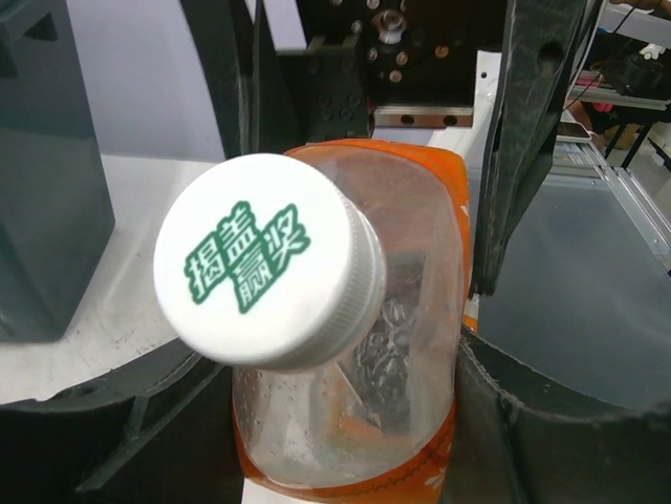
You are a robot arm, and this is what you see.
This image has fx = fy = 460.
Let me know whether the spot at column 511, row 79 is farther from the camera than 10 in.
No
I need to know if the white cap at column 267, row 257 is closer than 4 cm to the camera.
No
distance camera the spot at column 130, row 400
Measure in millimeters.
Around 69 mm.
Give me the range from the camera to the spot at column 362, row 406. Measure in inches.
Looks like 3.8 in.
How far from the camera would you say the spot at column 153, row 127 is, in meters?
0.799 m or so.
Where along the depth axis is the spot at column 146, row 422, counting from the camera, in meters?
Maybe 0.069 m.
